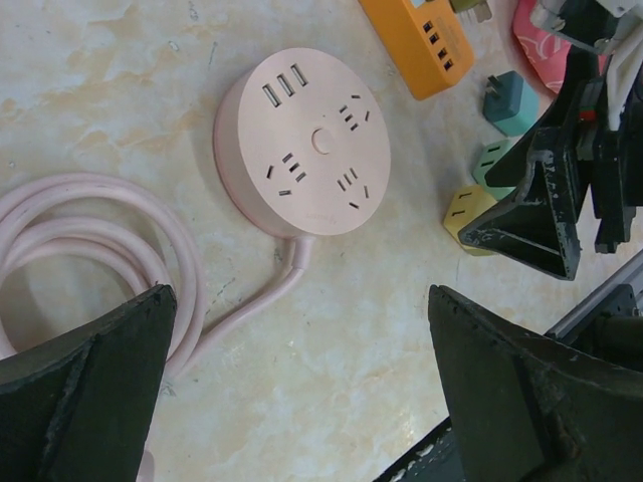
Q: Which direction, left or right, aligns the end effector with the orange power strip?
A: Right.
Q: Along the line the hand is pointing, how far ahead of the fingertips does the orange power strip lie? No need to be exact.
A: About 0.23 m.
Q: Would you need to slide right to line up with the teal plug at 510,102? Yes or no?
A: Yes.
